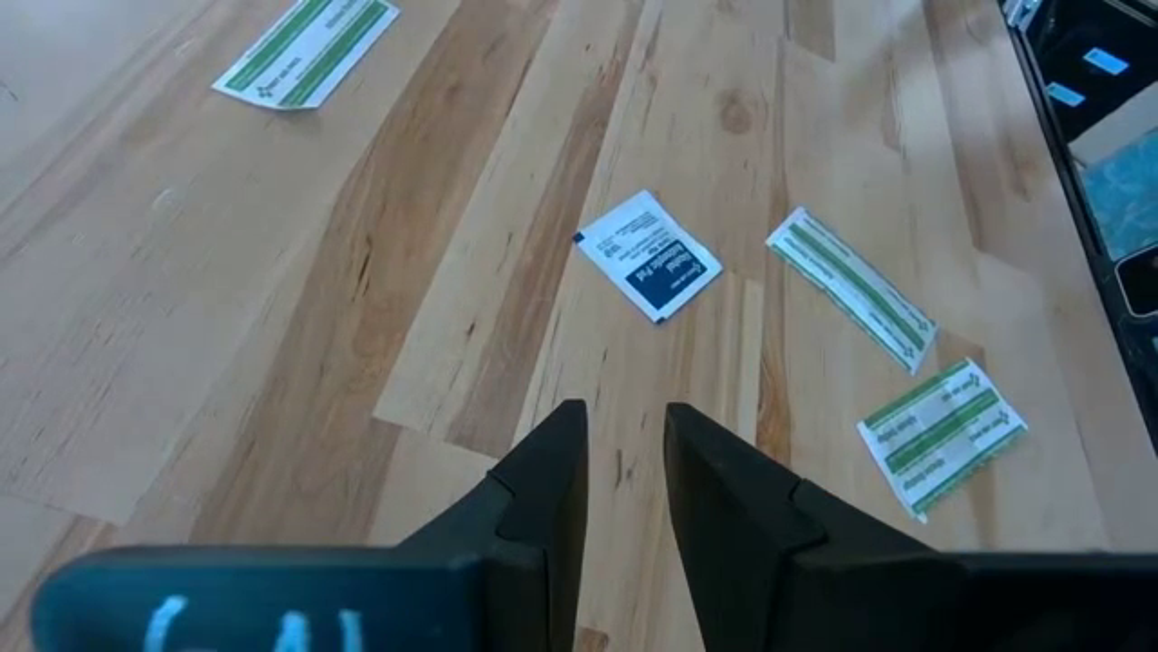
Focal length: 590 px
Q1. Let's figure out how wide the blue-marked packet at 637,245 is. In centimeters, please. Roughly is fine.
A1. Approximately 5cm.

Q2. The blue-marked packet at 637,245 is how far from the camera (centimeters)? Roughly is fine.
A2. It's 25cm away.

